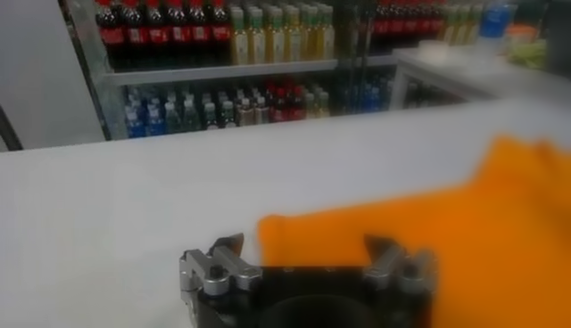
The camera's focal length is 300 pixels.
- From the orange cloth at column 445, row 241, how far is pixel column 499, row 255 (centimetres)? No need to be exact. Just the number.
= 5
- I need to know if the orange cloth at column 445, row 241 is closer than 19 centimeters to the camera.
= no
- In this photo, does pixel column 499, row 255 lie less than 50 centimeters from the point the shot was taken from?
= yes
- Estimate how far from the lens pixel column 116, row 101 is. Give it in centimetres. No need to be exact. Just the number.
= 114
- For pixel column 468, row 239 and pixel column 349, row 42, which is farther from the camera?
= pixel column 349, row 42
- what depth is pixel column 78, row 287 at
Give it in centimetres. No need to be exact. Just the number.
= 25
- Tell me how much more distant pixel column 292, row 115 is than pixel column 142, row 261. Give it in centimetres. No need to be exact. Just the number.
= 102
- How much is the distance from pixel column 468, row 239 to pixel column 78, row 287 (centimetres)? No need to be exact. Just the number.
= 36
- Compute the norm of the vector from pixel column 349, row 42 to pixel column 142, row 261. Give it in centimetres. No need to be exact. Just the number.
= 111
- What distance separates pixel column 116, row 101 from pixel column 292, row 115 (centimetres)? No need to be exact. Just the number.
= 70
